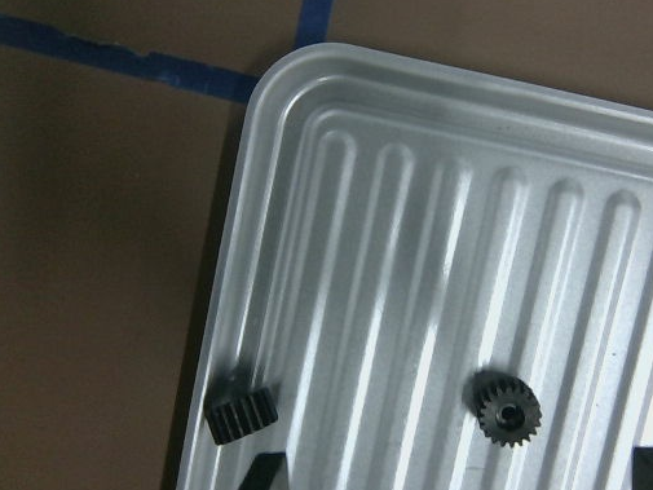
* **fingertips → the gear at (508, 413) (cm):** 5.4
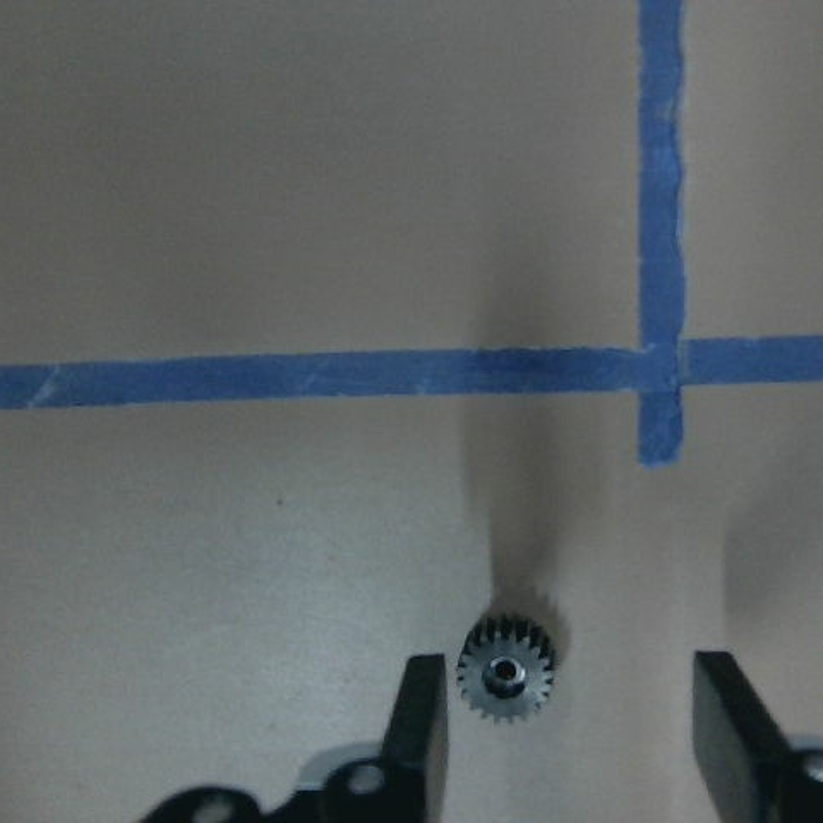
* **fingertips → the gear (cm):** 2.3
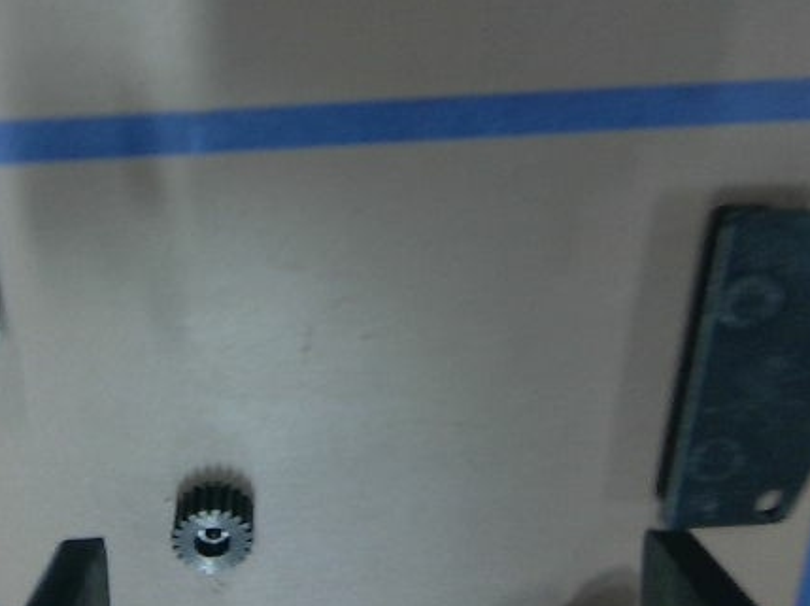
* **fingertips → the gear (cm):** 7.3
